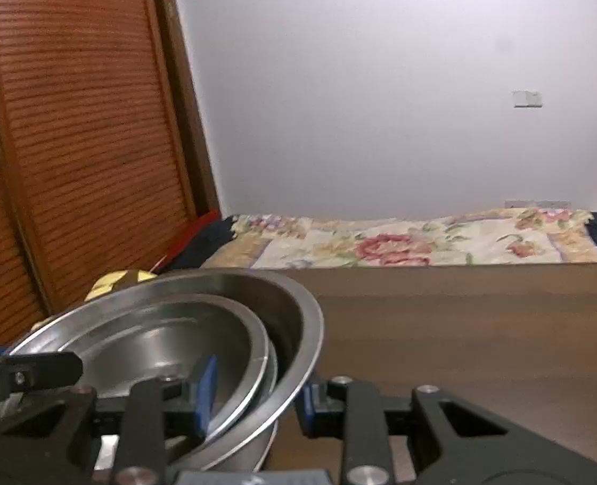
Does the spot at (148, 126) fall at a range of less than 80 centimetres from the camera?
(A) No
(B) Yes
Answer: (A) No
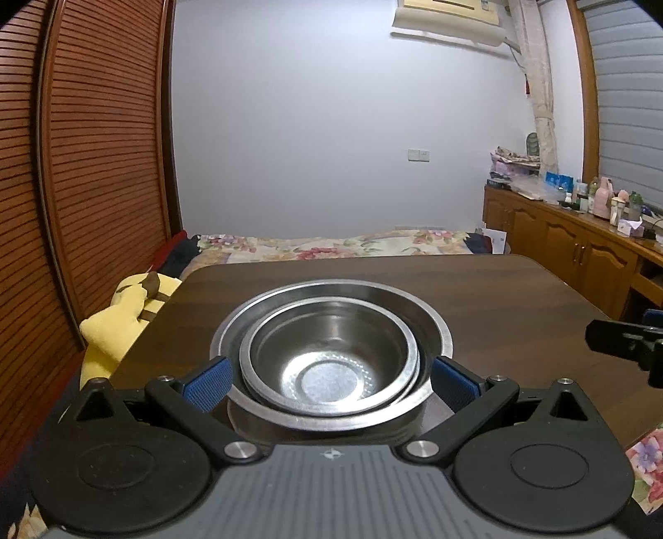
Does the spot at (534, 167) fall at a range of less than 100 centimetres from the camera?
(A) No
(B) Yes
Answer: (A) No
